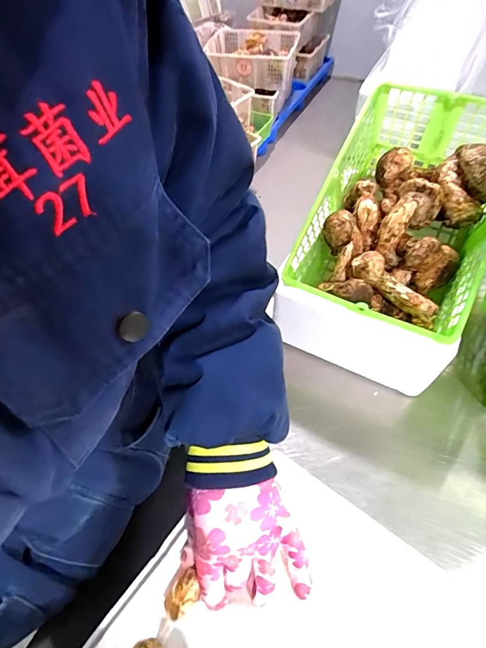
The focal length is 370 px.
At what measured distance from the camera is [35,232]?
13.0 cm

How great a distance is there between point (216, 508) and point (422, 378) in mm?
329

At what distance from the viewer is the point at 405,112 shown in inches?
22.27

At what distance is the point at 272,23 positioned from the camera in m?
2.201

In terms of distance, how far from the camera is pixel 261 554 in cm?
28.5

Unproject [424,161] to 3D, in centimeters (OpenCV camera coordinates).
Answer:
(29.2, -26.1, 59.0)

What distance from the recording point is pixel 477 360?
1.784 feet

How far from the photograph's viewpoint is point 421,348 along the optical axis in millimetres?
436

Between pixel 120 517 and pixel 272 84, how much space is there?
7.317ft

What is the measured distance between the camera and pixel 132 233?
15.8 centimetres

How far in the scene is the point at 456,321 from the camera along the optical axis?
416 millimetres

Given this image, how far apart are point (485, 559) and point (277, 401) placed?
33.5 cm

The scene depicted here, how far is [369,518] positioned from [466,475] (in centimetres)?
13.7

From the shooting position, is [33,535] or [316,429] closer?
[33,535]

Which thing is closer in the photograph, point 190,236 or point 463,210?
point 190,236

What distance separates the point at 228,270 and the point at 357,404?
0.313 metres

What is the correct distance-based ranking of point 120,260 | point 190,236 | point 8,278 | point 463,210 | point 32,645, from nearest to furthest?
point 8,278 → point 120,260 → point 190,236 → point 32,645 → point 463,210

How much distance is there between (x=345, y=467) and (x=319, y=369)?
14.0cm

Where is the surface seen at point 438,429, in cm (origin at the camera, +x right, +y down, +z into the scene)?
(26.0, 14.1, 49.0)

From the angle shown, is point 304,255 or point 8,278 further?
point 304,255

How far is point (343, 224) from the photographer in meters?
0.491

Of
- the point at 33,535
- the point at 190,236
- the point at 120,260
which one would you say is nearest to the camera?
the point at 120,260

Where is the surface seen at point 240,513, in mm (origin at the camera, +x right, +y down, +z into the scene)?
(-2, 144, 280)
